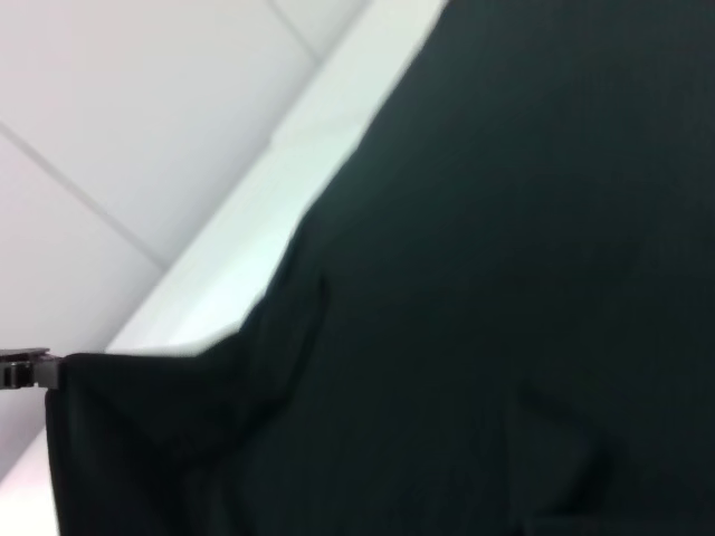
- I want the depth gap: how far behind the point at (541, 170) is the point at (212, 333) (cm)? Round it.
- Measured from the camera, the point at (212, 333) sits behind the point at (541, 170) by 20cm.
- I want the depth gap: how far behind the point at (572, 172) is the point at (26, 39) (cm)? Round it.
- Measured from the camera, the point at (26, 39) sits behind the point at (572, 172) by 42cm.
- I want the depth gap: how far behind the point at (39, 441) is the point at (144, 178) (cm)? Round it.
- Measured from the camera, the point at (144, 178) sits behind the point at (39, 441) by 15cm.
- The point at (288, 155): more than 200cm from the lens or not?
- nope
